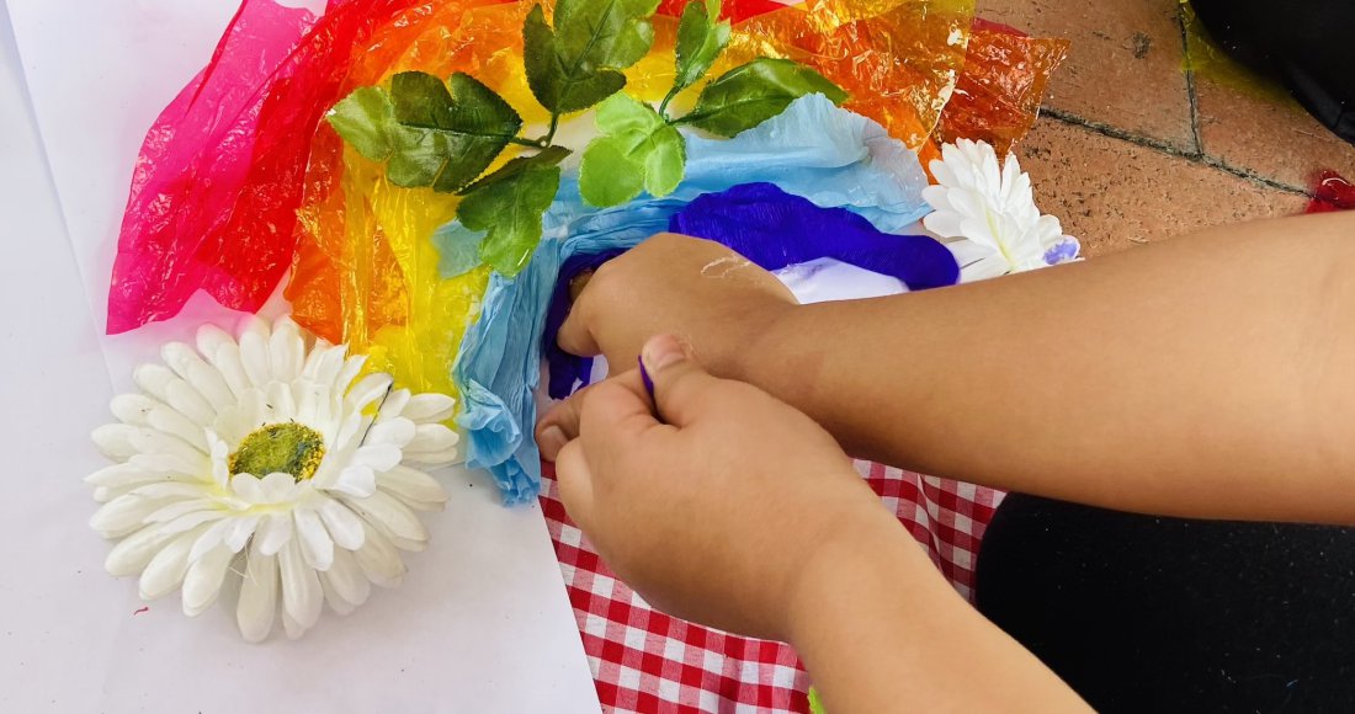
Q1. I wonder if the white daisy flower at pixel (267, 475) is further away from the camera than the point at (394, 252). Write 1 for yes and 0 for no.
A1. 0

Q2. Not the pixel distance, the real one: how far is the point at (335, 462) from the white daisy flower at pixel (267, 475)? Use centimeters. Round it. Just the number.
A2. 2

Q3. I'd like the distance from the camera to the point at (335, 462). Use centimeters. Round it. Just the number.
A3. 41

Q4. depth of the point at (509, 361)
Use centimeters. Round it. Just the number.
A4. 47

